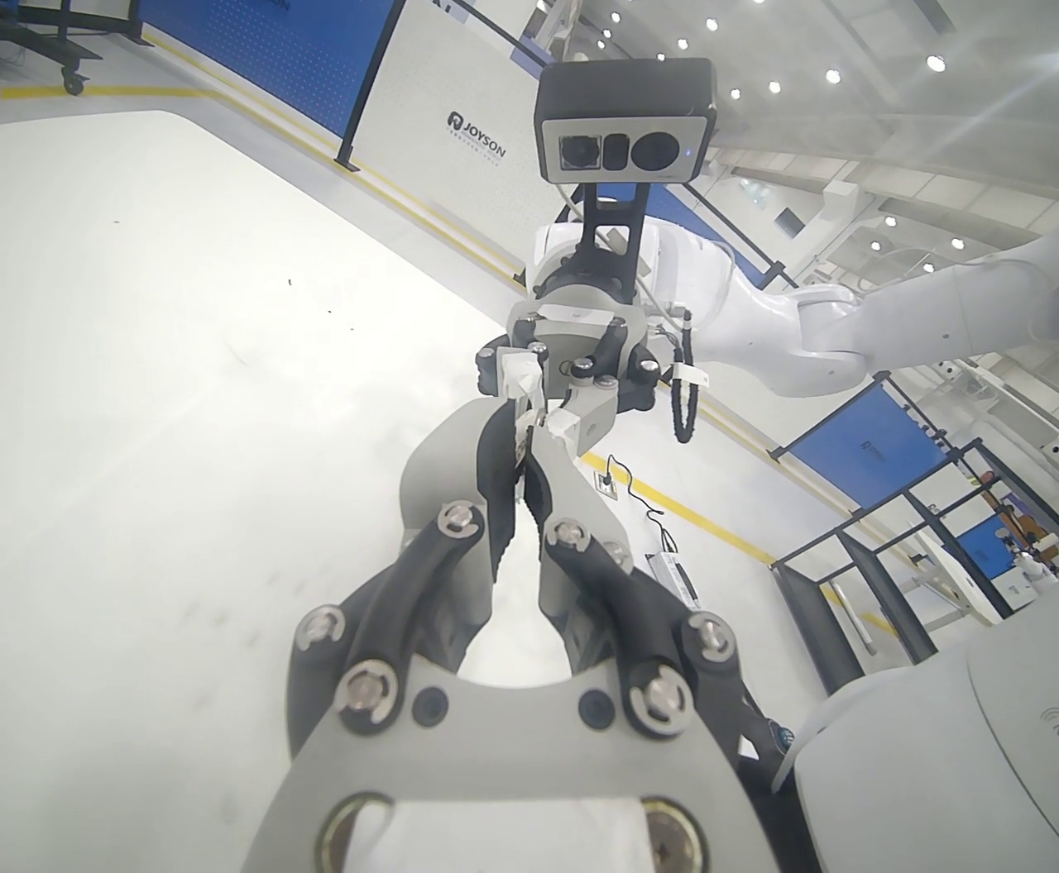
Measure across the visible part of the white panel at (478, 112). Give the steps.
Physical size ~ 94.2 cm
Edges: (424, 201), (511, 61)
Size in pixels = sqrt((511 - 424)**2 + (201 - 61)**2) = 165 px
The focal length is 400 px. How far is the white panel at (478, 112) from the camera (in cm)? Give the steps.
Distance = focal length * physical size / size in pixels = 400 * 94.2 / 165 = 228.4 cm
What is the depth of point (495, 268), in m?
2.875
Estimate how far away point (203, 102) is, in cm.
203.3
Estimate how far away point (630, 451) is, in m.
2.123
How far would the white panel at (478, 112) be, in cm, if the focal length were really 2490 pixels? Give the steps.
Distance = focal length * physical size / size in pixels = 2490 * 94.2 / 165 = 1421.6 cm
